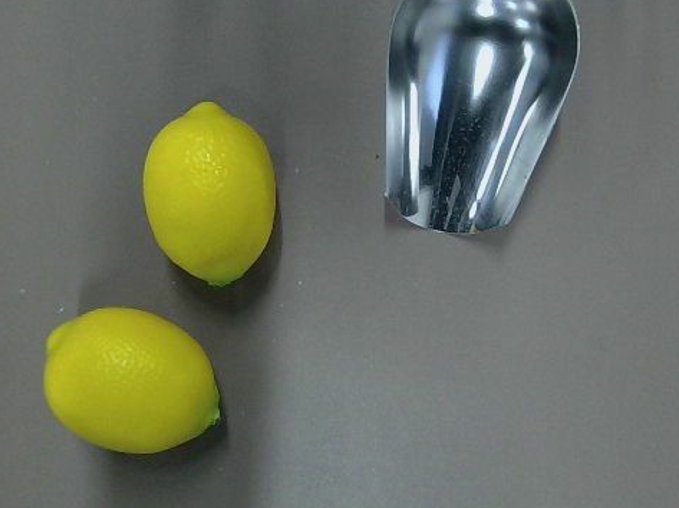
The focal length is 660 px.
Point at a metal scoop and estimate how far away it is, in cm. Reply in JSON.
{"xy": [481, 105], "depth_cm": 34.9}
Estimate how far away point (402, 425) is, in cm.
37.5
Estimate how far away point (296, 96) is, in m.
0.378
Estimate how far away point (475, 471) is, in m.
0.376
